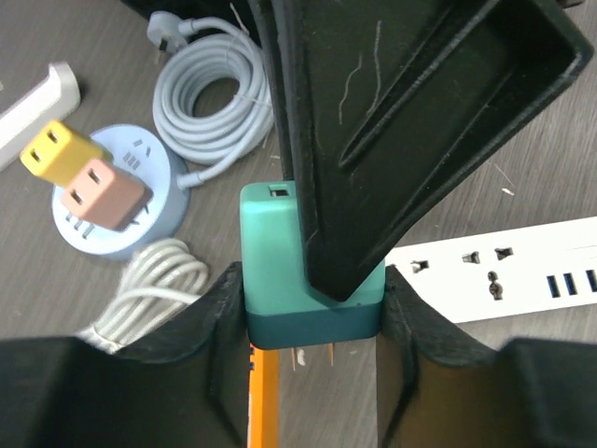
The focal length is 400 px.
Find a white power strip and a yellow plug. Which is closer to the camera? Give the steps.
White power strip: pixel (549, 266), depth ~ 23.1 cm
Yellow plug: pixel (58, 153), depth ~ 28.1 cm
Compare the depths: 23.1 < 28.1
Closer to the camera: white power strip
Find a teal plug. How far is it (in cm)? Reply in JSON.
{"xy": [297, 317], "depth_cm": 11.0}
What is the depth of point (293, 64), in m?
0.080
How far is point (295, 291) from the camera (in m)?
0.108
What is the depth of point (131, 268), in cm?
28.5
